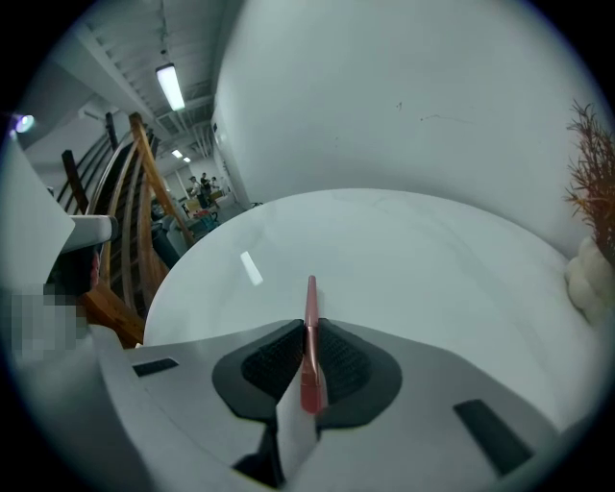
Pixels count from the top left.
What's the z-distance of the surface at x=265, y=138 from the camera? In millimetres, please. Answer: 885 millimetres.
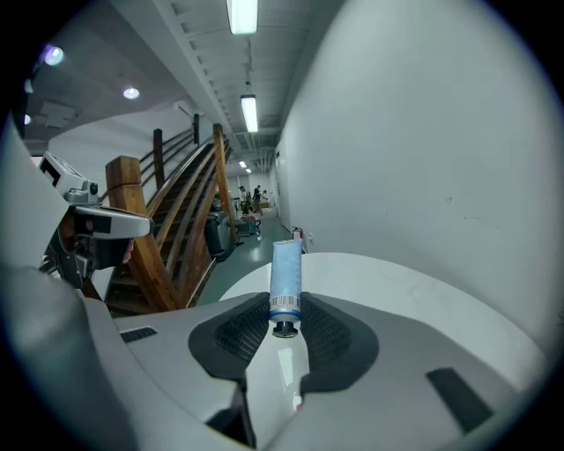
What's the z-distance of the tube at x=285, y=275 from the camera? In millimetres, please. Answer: 119 millimetres.
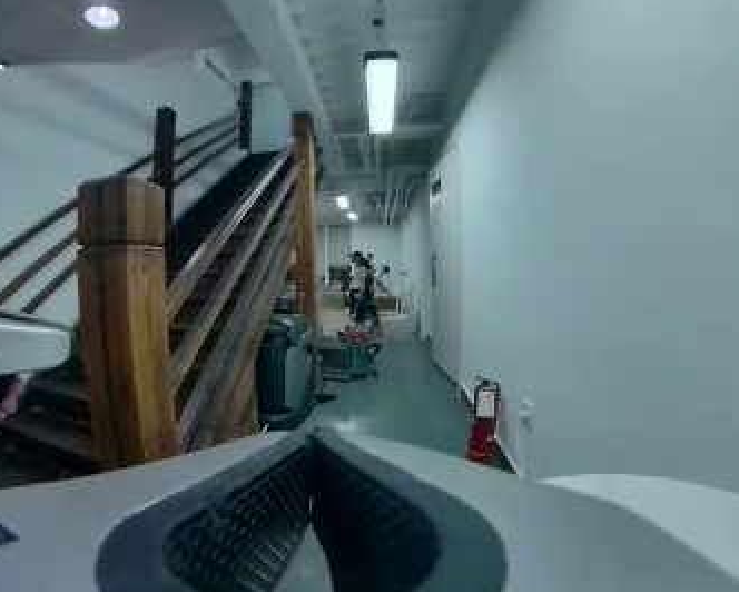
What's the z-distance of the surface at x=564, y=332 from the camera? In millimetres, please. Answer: 1219 millimetres.
